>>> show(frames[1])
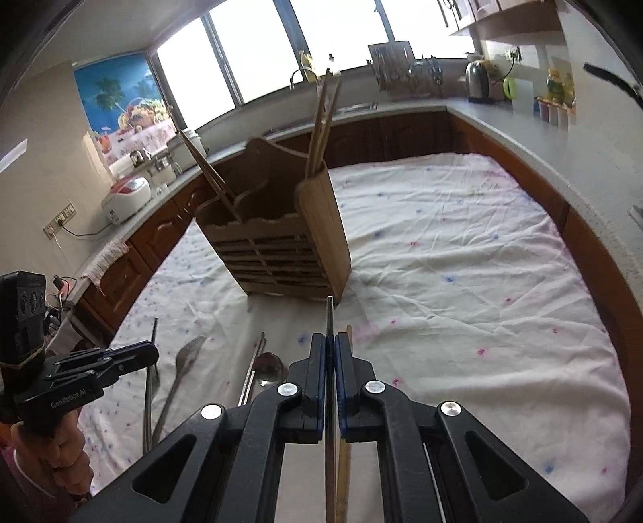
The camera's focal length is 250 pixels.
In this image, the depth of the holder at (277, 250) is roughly 24.9cm.
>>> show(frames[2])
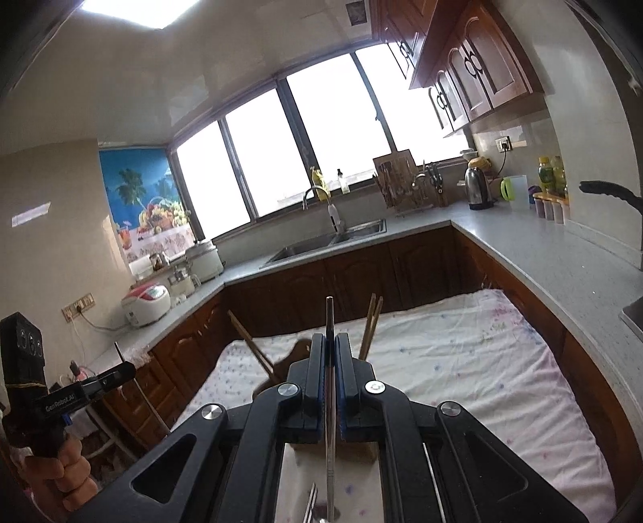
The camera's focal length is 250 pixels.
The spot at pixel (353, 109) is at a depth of 164.5cm.
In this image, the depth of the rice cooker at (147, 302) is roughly 114.5cm.
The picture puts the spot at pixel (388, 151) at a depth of 172.1cm.
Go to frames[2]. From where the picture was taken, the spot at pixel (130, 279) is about 135.2cm away.
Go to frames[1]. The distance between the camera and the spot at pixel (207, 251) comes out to 48.2cm.
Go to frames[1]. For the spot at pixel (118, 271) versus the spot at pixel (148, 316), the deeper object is the spot at pixel (118, 271).
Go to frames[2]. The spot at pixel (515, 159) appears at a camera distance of 100.9cm.
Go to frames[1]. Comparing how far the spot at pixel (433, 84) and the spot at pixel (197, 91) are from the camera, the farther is the spot at pixel (197, 91).
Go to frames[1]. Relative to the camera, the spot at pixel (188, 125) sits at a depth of 181.0cm.
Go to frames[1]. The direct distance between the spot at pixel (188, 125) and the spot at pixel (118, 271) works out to 180.4cm.
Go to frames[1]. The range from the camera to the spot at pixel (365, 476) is 14.1cm.
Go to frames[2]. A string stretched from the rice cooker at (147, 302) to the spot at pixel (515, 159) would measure 229.1cm.
